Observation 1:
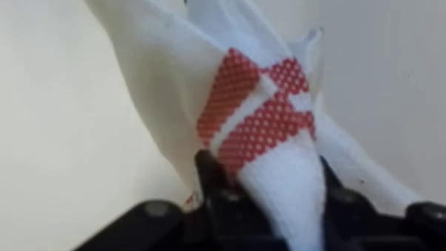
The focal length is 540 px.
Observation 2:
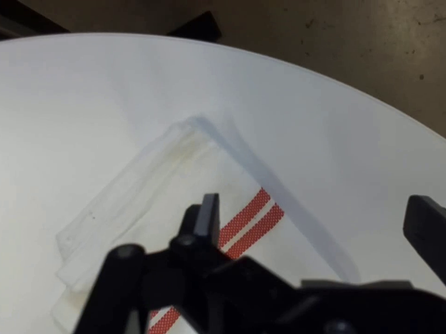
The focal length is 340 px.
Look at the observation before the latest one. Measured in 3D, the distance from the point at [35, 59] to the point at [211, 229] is 21.0 cm.
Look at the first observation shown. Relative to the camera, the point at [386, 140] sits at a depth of 31.3 cm.
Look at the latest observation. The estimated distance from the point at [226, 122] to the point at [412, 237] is 14.4 cm.
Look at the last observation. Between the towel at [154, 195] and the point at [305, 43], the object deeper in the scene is the point at [305, 43].
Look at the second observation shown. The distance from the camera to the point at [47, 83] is 25.9 cm.
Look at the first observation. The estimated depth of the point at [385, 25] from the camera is 30.2 cm.
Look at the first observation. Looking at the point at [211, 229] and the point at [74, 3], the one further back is the point at [74, 3].
